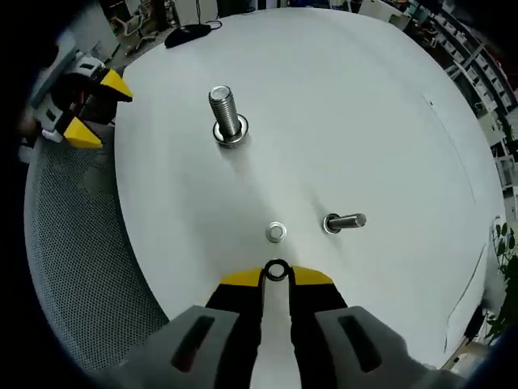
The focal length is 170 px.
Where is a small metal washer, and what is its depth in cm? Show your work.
Position in the image: (276, 231)
Edges: (276, 222), (276, 242)
Span in pixels = 242 - 222 = 20 px
Physical span ≈ 1.9 cm
Distance = focal length × physical span / span in pixels = 170 × 1.9 / 20 = 16.1 cm
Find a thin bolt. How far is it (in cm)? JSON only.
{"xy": [220, 96], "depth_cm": 11.1}
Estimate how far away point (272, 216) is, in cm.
16.0
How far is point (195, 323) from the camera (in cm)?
4.6
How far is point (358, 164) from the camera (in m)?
0.173
